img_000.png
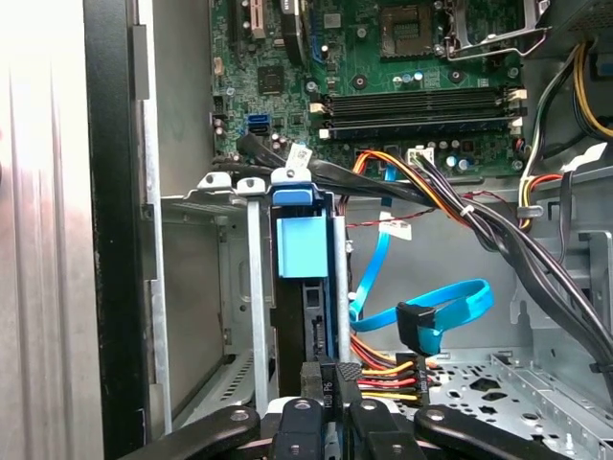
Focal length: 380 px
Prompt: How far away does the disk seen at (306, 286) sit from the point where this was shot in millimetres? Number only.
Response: 170

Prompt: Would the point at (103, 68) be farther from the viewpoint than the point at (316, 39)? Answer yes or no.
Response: no

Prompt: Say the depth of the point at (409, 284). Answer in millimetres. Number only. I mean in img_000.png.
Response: 319

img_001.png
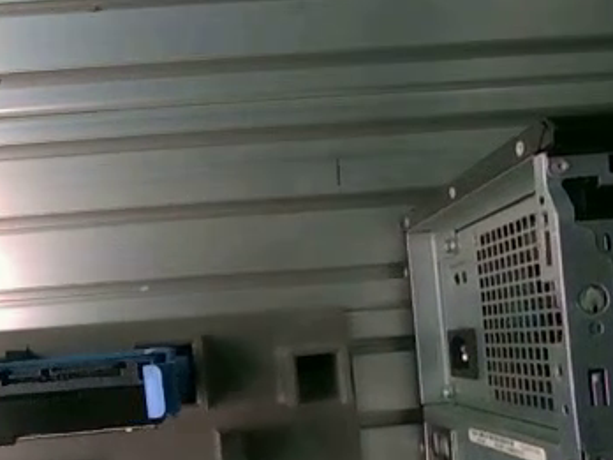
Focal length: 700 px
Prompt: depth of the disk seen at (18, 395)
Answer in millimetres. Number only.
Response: 208

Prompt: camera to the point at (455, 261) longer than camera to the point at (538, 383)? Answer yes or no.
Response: yes

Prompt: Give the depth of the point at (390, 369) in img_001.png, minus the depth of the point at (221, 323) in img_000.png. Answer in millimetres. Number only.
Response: 63

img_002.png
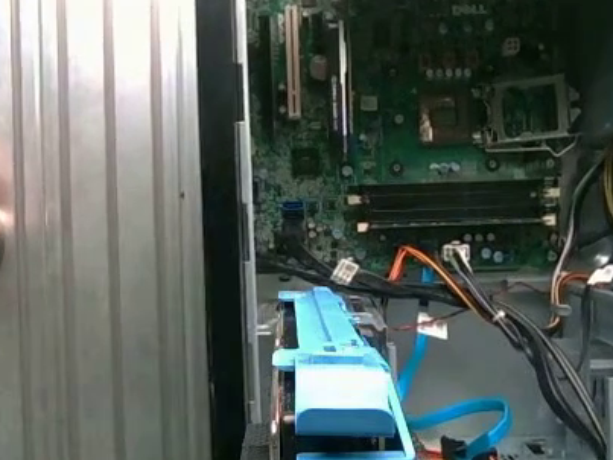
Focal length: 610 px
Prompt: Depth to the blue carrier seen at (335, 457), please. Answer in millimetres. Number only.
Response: 113

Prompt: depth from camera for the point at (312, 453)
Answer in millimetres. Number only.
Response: 118

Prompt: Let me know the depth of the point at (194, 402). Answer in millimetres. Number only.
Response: 501

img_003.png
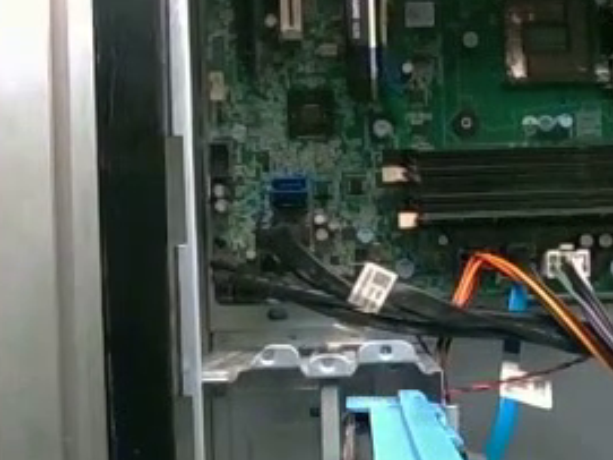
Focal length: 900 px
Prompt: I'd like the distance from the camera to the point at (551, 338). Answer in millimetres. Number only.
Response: 355

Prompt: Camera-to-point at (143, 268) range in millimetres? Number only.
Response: 261

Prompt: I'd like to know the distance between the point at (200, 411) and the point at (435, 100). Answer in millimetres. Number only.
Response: 210

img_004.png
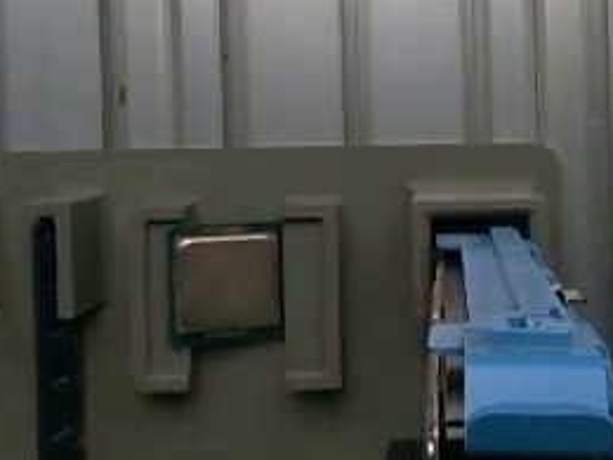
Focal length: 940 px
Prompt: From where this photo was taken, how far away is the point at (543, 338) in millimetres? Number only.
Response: 129

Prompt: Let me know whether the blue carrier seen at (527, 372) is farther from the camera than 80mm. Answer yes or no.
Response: yes

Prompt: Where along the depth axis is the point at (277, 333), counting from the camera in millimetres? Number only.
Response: 308

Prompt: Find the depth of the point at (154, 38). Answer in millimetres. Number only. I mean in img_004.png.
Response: 315

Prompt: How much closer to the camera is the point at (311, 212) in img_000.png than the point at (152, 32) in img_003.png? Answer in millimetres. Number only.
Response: 93

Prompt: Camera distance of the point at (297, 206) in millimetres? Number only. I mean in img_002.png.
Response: 470

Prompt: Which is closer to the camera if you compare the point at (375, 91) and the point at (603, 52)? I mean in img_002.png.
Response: point at (603, 52)

